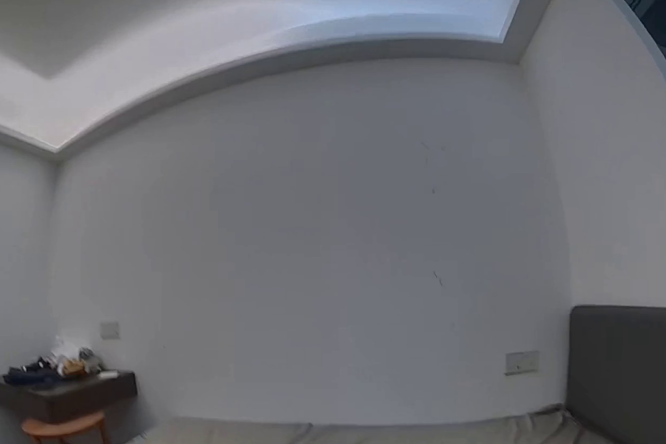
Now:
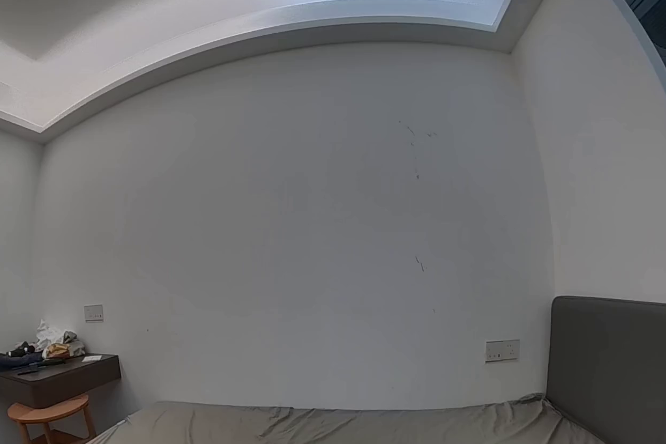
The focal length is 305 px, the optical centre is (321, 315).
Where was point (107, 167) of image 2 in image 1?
[123, 185]
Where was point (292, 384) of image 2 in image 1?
[311, 400]
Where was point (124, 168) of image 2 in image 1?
[140, 185]
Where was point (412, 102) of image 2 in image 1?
[424, 116]
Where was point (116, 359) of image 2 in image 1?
[132, 376]
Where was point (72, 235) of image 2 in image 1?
[88, 252]
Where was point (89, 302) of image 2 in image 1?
[105, 319]
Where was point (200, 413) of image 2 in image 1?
[217, 429]
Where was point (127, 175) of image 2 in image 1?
[143, 193]
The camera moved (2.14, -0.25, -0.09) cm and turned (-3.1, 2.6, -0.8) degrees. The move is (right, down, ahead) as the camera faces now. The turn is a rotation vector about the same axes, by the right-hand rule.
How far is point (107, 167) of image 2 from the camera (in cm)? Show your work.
Same point in image 1: (123, 185)
Lens distortion: too large to triangulate
Estimated depth ≈ 141.8 cm
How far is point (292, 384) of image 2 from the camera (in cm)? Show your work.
Same point in image 1: (311, 400)
Lens distortion: small
Corrected for the turn = (311, 400) rotated by (3.1, -2.6, 0.8) degrees = (296, 382)
Shift in x = 296 - 292 = 4 px, too small to triangulate
Estimated depth ≈ 137.5 cm
